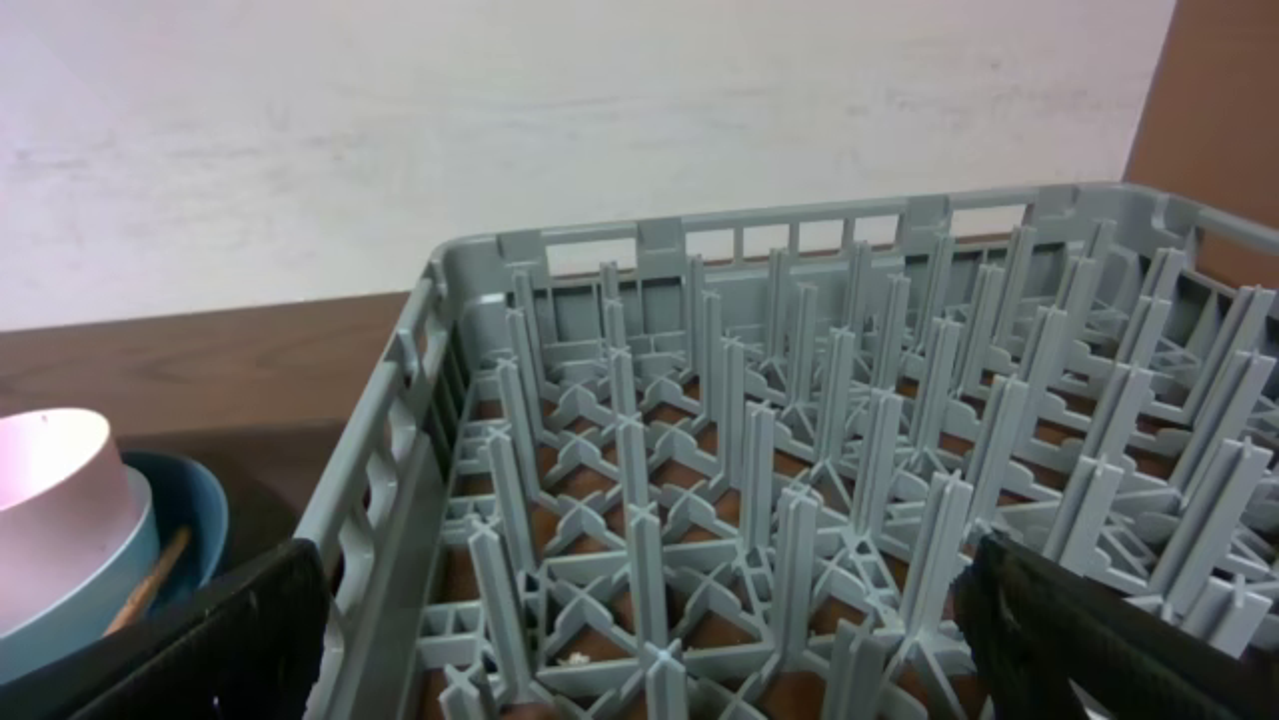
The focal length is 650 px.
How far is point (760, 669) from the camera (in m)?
0.247
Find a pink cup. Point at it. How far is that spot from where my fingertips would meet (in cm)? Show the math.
Where the fingertips would meet: at (632, 595), depth: about 9.5 cm
Pink cup: at (68, 503), depth: about 25.1 cm
Forward = object depth - fingertip depth = 25.1 - 9.5 = 15.6 cm
Right of the fingertips: about -22.0 cm
Down from the fingertips: about 2.2 cm
Straight-line distance = sqrt(forward^2 + right^2 + down^2) = sqrt(15.6^2 + (-22.0)^2 + 2.2^2) = 27.1 cm
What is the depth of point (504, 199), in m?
0.566
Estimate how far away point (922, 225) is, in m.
0.449
